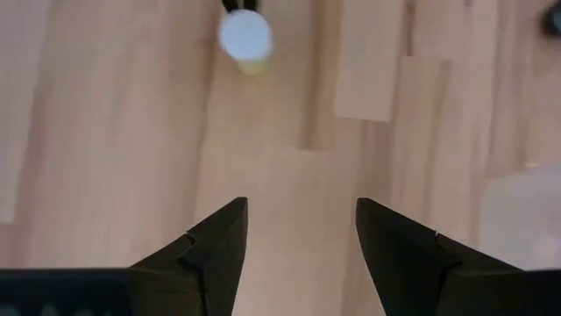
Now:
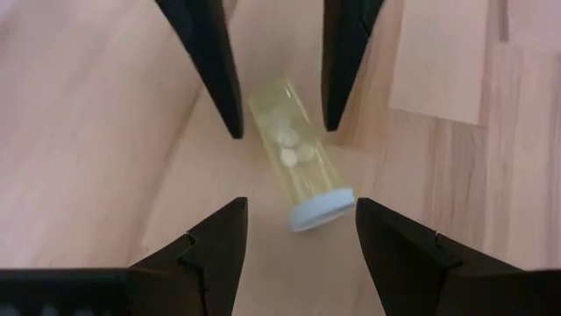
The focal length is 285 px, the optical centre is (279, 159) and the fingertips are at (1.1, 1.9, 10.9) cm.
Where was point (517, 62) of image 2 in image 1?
[417, 72]
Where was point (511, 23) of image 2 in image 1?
[415, 41]
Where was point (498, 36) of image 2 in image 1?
[405, 52]
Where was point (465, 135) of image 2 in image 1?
[383, 132]
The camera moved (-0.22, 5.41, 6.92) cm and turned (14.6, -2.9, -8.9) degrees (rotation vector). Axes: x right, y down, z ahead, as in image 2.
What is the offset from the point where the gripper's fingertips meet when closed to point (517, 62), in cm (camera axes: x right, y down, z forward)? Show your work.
Match in image 1: (417, 72)
Lens distortion: small
With the camera's turn undone = (417, 72) rotated by (-14.6, 2.9, 8.9) degrees = (436, 169)
Disparity in y = 169 - 62 = 107 px
Pixels from centre = 169 - 159 = 10 px
Depth = (focal length · move down - pixels from centre · move ahead) / disparity = (285 · 5.41 - 10 · 6.92) / 107 = (1541.85 - 69.2) / 107 = 1472.65 / 107 = 13.8 cm
Right of the camera ≈ 11.7 cm
Down from the camera ≈ -4.7 cm
From the fingertips = (right, down, depth) - fingertips = (11.7, -4.7, 13.8) - (1.1, 1.9, 10.9) = (10.6, -6.6, 2.9) cm
Between the fingers? no
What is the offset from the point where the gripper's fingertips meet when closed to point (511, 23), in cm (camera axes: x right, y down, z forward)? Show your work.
Match in image 1: (415, 41)
Lens distortion: small
With the camera's turn undone = (415, 41) rotated by (-14.6, 2.9, 8.9) degrees = (435, 139)
Disparity in y = 139 - 23 = 116 px
Pixels from centre = 139 - 159 = -20 px
Depth = (focal length · move down - pixels from centre · move ahead) / disparity = (285 · 5.41 - (-20) · 6.92) / 116 = (1541.85 - (-138.4)) / 116 = 1680.25 / 116 = 14.5 cm
Right of the camera = (x - centre x) · depth / focal length = (511 - 279) · 14.5 / 285 = 11.8 cm
Down from the camera = (y - centre y) · depth / focal length = (23 - 159) · 14.5 / 285 = -6.9 cm
From the fingertips = (right, down, depth) - fingertips = (11.8, -6.9, 14.5) - (1.1, 1.9, 10.9) = (10.7, -8.8, 3.6) cm
Between the fingers? no
